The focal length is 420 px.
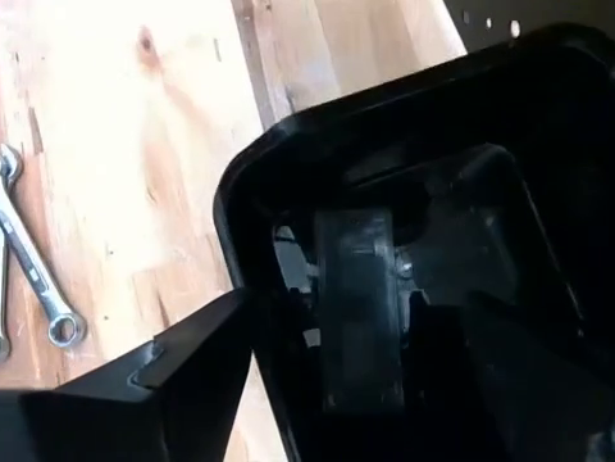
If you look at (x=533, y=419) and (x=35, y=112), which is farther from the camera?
(x=35, y=112)

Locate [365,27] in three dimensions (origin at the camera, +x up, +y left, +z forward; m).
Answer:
(0.108, -0.031, 0.217)

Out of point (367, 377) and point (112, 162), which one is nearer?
point (367, 377)

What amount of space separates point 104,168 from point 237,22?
0.105 m

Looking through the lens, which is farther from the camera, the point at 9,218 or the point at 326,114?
the point at 9,218

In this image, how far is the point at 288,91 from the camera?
21.5cm

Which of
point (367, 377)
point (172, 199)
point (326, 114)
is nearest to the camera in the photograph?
point (326, 114)

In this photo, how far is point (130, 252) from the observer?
0.209 m

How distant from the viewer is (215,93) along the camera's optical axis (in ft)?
0.718

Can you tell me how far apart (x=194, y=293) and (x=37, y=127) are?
0.126 metres

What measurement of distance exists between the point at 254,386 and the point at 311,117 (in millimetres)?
136

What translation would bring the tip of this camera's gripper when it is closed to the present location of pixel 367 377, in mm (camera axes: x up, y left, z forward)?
(-27, -4, 21)

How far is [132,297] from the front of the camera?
205 mm

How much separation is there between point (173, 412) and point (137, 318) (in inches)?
6.14

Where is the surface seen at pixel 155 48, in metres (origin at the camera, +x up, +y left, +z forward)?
(0.099, 0.082, 0.227)

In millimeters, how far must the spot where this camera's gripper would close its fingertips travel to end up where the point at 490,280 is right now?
72

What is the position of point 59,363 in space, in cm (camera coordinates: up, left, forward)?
(-6.4, 12.0, 20.3)

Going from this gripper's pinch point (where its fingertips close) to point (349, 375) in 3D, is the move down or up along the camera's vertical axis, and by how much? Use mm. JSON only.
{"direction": "down", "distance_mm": 27}

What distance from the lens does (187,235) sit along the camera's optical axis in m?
0.207

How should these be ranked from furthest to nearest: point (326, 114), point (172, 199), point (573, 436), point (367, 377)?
point (172, 199) → point (367, 377) → point (326, 114) → point (573, 436)

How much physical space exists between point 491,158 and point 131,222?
0.171m

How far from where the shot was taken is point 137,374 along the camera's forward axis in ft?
0.203

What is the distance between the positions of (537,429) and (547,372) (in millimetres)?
12

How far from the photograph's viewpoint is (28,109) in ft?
0.749

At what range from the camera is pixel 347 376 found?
13.0cm

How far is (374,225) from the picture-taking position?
0.138 m

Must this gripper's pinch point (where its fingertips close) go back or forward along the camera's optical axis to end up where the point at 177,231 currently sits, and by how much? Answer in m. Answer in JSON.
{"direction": "forward", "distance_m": 0.100}
